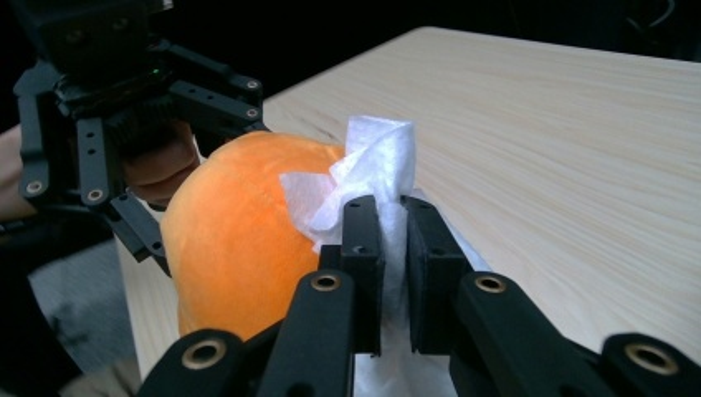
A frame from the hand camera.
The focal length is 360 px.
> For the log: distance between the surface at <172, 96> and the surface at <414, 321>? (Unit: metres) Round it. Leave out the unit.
0.16
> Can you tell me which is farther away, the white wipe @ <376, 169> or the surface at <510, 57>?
surface at <510, 57>
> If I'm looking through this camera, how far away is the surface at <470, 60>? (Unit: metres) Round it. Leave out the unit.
0.52
